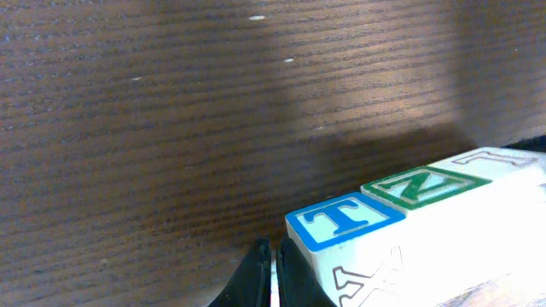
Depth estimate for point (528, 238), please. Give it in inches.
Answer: Approximately 3.5 in.
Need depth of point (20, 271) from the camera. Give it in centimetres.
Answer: Approximately 8.2 cm.
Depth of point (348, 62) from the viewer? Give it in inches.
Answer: Approximately 4.1 in.
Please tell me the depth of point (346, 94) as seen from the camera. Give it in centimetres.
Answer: Approximately 10.4 cm.
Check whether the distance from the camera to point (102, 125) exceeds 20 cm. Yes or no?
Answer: No.
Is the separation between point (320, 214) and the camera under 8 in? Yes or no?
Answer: Yes.
